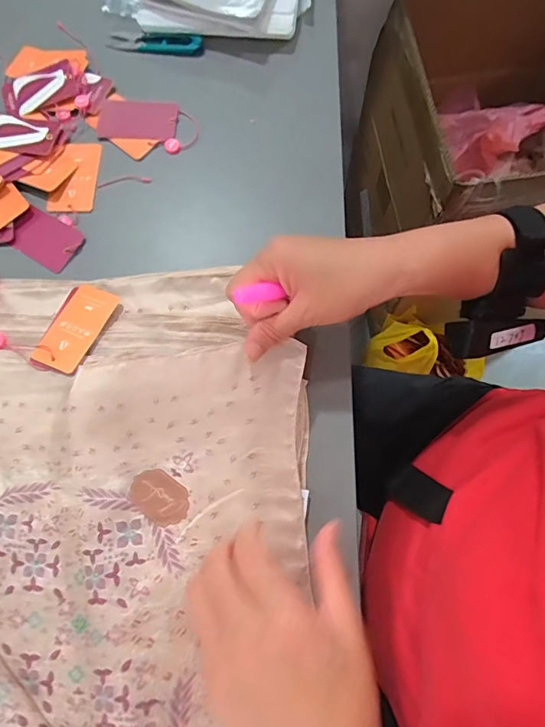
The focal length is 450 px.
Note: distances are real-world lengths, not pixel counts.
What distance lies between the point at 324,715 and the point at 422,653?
0.305 ft

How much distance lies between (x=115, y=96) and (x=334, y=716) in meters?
0.542

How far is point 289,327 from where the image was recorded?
0.317m

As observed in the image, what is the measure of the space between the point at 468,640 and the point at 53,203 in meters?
0.480

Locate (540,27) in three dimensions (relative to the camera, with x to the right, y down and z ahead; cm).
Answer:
(46.5, -58.1, 77.3)

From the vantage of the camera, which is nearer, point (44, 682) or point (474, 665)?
point (474, 665)

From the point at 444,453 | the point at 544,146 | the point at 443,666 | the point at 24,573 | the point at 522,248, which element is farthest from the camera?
the point at 544,146

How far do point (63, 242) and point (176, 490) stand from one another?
257 millimetres

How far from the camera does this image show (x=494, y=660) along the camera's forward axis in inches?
8.65

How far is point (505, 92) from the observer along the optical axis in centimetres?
93.4

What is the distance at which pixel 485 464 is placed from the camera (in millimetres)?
331

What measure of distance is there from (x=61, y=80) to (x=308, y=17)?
0.890 feet

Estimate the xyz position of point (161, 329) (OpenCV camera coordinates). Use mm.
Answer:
(-97, -30, 390)

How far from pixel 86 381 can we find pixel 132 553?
13.3 centimetres

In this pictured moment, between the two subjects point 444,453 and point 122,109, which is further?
point 122,109

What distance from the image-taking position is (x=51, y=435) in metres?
0.364

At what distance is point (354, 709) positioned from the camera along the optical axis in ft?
0.738

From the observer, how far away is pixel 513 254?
30.8cm

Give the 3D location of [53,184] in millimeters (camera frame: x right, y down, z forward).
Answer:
(-212, -174, 432)

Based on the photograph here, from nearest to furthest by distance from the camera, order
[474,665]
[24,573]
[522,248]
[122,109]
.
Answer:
[474,665] < [522,248] < [24,573] < [122,109]

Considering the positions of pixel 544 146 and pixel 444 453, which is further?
pixel 544 146

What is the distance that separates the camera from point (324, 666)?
0.762 ft

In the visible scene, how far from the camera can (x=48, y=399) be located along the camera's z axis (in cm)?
37.3
